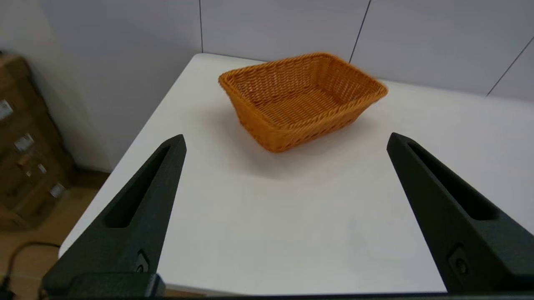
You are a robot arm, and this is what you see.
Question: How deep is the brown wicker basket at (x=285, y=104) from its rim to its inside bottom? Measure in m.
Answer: 0.09 m.

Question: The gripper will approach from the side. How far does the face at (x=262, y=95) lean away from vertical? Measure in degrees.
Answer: 12°.

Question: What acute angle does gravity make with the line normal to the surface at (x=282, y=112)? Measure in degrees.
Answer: 2°.

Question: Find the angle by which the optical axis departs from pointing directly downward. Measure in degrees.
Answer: 47°.

